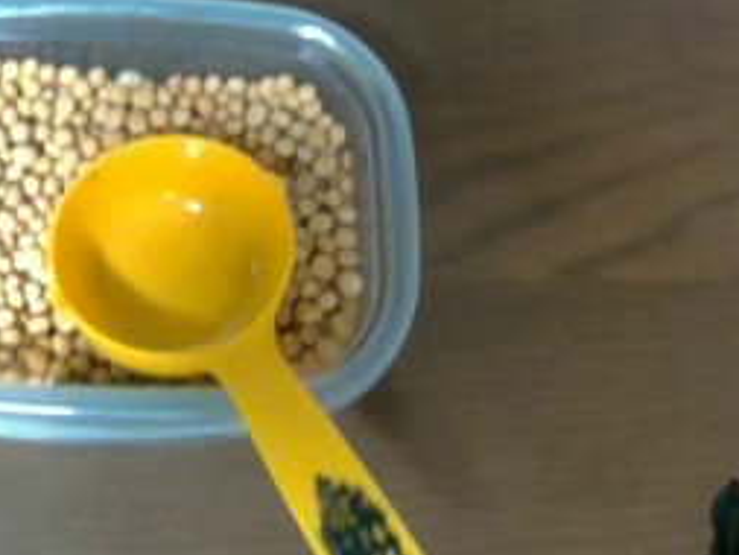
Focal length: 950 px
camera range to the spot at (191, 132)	27.5 centimeters
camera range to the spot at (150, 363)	23.4 centimeters
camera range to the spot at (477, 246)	34.1 centimeters
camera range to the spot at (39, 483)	28.4 centimeters
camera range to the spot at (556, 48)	37.2 centimeters
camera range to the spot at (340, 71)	27.2 centimeters
